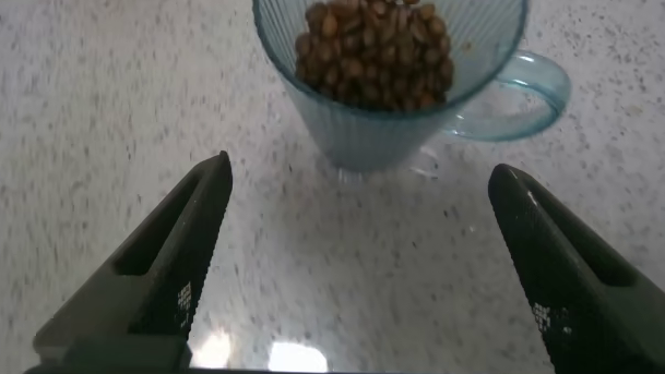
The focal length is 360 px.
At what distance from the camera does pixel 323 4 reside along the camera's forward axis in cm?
15.8

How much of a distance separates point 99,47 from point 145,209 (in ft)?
0.378

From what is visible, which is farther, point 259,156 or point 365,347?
point 259,156

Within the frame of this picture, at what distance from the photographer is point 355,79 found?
15.7cm

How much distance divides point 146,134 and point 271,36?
0.133 meters

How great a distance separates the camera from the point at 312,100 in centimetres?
10.7

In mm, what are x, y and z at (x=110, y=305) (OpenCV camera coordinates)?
(-43, 23, 68)

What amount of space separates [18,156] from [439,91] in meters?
0.253

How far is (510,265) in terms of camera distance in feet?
0.648

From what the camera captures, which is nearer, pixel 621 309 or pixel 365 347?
pixel 621 309

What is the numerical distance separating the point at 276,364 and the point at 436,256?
106mm

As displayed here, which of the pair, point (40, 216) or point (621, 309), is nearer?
point (621, 309)

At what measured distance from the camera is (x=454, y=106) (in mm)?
103

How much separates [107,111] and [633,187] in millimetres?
319

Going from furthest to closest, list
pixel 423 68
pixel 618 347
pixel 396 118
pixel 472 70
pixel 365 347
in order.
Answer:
pixel 365 347, pixel 423 68, pixel 472 70, pixel 396 118, pixel 618 347

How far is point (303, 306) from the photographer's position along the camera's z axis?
7.77 inches

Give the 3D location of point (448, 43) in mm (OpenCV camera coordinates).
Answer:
(53, -65, 160)

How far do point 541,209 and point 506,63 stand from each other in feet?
0.144

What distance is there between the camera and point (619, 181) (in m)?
0.203

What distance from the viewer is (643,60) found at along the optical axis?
0.706 feet

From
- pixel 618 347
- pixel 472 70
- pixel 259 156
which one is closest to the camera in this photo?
pixel 618 347

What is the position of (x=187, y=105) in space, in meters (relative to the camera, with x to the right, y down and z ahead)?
(-0.091, -0.051, 0.220)

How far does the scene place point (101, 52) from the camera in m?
0.229
